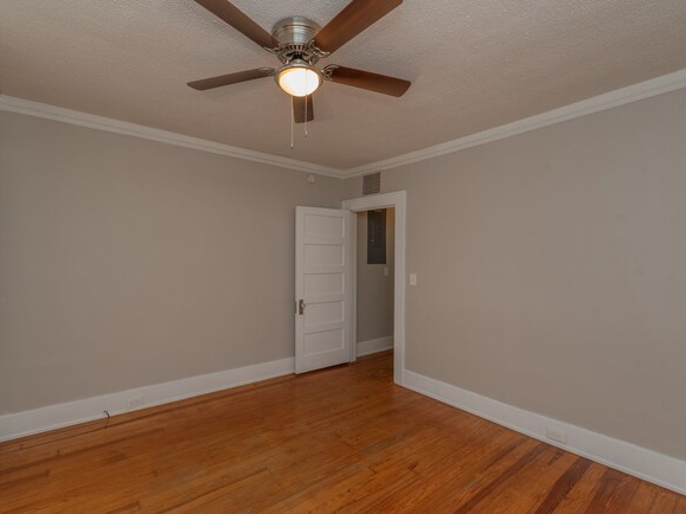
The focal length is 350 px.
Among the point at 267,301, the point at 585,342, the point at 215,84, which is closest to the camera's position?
the point at 215,84

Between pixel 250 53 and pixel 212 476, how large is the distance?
8.64 feet

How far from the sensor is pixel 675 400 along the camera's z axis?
2281 millimetres

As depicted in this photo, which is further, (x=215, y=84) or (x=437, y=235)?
(x=437, y=235)

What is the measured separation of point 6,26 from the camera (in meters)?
1.79

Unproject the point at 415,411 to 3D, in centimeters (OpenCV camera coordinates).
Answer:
(67, 144, 331)

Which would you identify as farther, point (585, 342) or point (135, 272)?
point (135, 272)

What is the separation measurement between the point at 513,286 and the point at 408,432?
152cm

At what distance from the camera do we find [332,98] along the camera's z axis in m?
2.58

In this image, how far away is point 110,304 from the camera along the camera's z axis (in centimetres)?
309

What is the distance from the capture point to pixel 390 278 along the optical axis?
5514 millimetres

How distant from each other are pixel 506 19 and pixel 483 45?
0.69 ft

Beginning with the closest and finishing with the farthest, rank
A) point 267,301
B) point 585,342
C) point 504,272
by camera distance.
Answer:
point 585,342 → point 504,272 → point 267,301

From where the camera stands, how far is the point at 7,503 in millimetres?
1993

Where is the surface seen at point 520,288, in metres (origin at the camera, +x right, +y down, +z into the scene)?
(1.49, 0.27, 3.02)

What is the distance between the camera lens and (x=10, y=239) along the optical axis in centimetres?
265

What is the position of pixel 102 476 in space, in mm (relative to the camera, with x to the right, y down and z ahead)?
(-1568, 1431, 2271)

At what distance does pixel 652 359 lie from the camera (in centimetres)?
237

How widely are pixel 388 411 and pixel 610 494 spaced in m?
1.64

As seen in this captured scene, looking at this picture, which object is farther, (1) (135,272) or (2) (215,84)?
(1) (135,272)

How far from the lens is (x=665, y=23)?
1.77m

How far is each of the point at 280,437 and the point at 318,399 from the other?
0.77 m

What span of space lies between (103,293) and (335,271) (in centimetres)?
250
